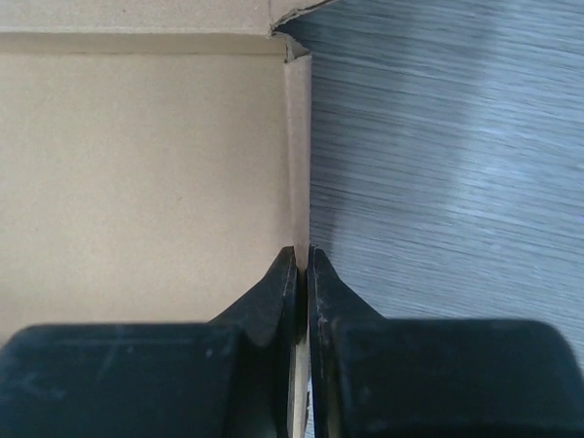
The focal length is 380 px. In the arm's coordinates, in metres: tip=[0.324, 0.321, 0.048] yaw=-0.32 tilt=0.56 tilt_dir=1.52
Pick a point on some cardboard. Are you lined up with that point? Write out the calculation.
Cardboard: pixel (154, 104)
Going straight down, the gripper lands at: (313, 223)
Error right in the picture ≈ -0.074 m
Error up in the picture ≈ 0.054 m
Picture right, in the arm's axes = (cos(yaw), sin(yaw)) = (cos(-0.32), sin(-0.32)) = (0.949, -0.315)
Picture up, in the arm's axes = (-sin(yaw), cos(yaw)) = (0.315, 0.949)
Move = error right · picture right + error up · picture up = -0.074 · (0.949, -0.315) + 0.054 · (0.315, 0.949) = (-0.053, 0.075) m
Goal = tip + move = (0.324, 0.321) + (-0.053, 0.075) = (0.271, 0.396) m
Distance to move = √((-0.053)² + 0.075²) = 0.092 m
Lined up (within 0.02 m)? 0.092 ≥ 0.02, so no
